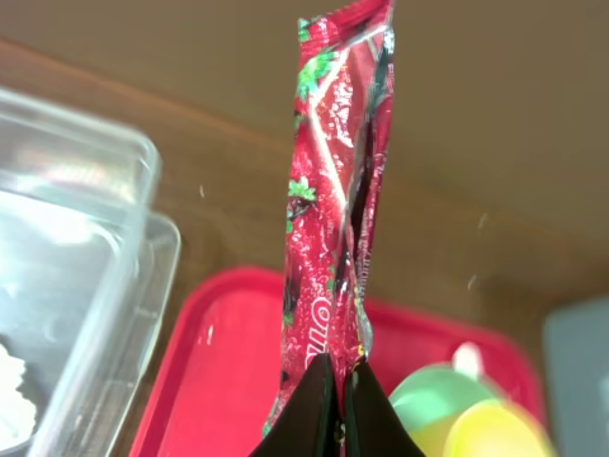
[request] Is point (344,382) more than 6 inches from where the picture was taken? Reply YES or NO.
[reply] NO
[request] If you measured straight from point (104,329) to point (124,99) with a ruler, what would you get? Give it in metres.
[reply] ~0.204 metres
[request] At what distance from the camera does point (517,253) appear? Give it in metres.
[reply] ~0.420 metres
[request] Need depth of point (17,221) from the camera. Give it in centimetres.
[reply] ~29.8 centimetres
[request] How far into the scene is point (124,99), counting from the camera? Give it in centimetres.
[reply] ~37.6 centimetres
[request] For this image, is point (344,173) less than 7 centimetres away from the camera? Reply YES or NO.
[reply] NO
